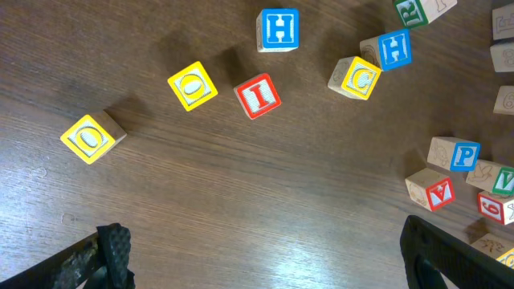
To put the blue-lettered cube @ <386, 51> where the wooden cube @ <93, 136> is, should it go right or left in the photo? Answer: Left
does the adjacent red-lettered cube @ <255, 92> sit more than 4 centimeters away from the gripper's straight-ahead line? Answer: No
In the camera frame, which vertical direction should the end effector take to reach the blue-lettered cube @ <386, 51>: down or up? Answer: Up
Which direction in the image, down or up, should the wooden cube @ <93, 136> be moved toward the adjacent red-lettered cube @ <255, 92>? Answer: Up
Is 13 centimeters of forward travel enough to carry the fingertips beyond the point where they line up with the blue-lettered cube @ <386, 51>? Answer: No
